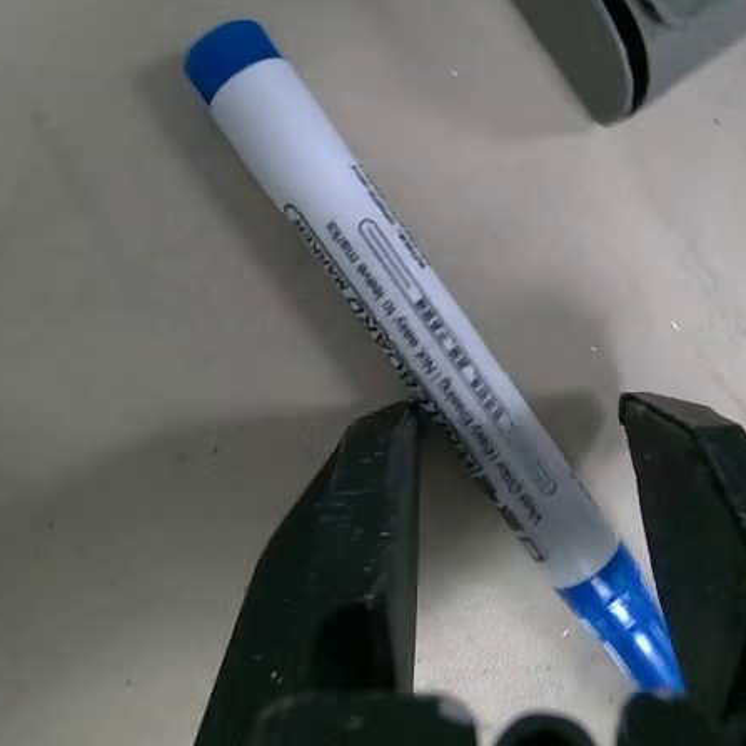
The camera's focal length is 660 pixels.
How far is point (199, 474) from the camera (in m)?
0.104
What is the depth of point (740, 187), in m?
0.120
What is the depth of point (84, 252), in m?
0.102
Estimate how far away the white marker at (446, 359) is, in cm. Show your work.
Physical size ≈ 1.3 cm
Edge pixels: (411, 385), (479, 337)
Size in pixels = √((479 − 411)² + (385 − 337)²) = 83 px
Depth = focal length × physical size / size in pixels = 660 × 1.3 / 83 = 10.3 cm
